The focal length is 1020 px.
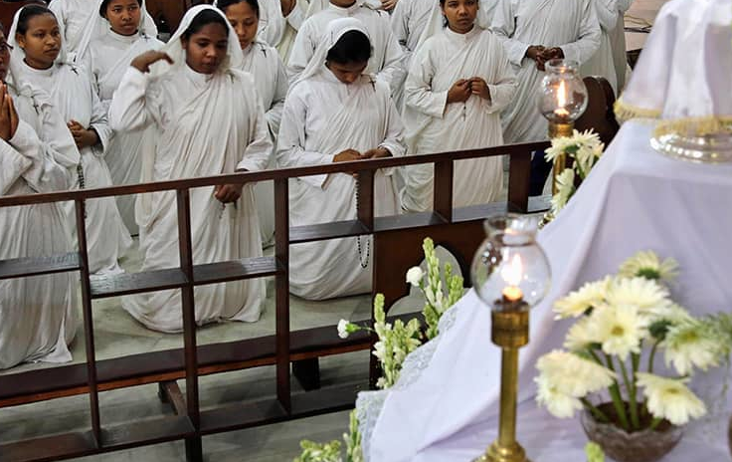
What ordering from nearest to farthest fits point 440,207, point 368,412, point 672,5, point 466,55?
1. point 672,5
2. point 368,412
3. point 440,207
4. point 466,55

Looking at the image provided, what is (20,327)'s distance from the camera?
451 centimetres

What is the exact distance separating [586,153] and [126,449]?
2.25 meters

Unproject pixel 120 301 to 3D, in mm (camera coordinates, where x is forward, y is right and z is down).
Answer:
(5213, -1247, 356)

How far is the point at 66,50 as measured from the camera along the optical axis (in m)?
5.76

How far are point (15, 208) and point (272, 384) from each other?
1317 mm

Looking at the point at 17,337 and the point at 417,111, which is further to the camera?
the point at 417,111

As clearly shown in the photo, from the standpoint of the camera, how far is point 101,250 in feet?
17.8

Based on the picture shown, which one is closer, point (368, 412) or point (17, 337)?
point (368, 412)

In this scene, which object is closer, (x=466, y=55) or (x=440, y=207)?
(x=440, y=207)

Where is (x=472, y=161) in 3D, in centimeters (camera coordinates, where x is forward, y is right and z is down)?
(594, 63, -41)

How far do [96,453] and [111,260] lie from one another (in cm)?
199

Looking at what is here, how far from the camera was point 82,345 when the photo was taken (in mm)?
4773

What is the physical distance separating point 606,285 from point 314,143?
11.6 feet

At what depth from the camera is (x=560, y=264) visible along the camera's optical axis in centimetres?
192

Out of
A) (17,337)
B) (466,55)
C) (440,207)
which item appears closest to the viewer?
(440,207)

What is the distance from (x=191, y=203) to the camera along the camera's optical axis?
479 centimetres

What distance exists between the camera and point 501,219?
163 centimetres

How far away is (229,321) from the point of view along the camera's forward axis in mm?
5002

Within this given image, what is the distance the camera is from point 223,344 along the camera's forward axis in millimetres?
4054

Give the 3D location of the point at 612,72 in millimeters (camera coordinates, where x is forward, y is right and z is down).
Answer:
(7773, 1900, -1224)

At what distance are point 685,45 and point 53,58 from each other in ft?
12.8

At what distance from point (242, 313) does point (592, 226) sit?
3353mm
